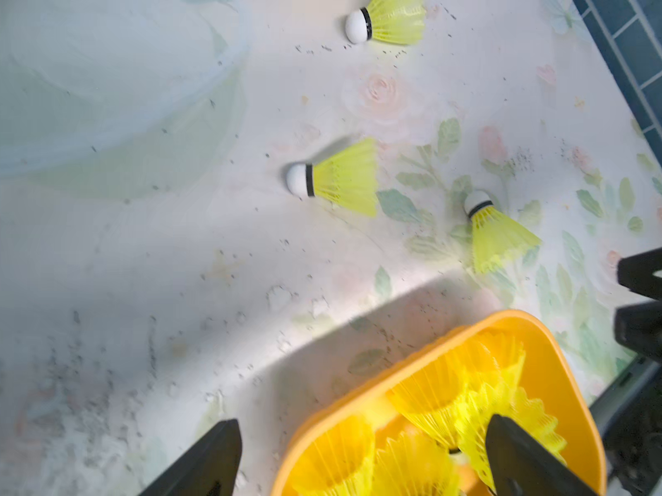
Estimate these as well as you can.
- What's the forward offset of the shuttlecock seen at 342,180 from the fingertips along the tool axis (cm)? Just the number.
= 18.1
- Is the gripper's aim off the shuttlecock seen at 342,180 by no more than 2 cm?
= no
